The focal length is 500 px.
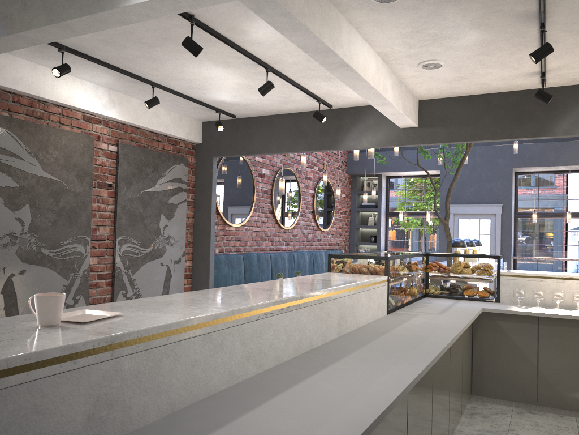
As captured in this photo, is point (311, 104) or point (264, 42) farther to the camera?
point (311, 104)

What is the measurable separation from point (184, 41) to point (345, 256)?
2033 millimetres

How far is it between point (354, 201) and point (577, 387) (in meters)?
8.69

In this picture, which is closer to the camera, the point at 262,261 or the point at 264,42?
the point at 264,42

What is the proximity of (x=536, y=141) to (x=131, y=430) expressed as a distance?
11.6 metres

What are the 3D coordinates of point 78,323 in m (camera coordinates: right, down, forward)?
(-0.67, 0.32, 1.59)

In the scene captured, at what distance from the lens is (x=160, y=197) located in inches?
250

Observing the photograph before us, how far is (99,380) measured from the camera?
1.38 m

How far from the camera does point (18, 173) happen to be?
464 centimetres

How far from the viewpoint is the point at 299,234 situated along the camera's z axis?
1004 centimetres

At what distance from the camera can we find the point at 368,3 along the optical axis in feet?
10.9

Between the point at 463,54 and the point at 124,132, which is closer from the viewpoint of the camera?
the point at 463,54

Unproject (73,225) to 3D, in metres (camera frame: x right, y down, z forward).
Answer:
(-2.23, 0.04, 5.18)

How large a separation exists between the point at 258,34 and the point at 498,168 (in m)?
8.34

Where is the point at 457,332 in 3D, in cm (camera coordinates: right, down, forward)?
(108, 71, 323)

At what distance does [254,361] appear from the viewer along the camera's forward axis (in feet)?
6.94

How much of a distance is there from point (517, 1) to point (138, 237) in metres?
4.58

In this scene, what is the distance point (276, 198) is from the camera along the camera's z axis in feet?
29.9

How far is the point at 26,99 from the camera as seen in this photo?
474 centimetres

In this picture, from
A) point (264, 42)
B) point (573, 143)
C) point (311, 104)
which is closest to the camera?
point (264, 42)

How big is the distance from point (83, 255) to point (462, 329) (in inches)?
152

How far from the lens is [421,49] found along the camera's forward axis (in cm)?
413

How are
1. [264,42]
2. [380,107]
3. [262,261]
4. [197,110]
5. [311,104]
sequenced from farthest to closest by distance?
1. [262,261]
2. [197,110]
3. [311,104]
4. [380,107]
5. [264,42]
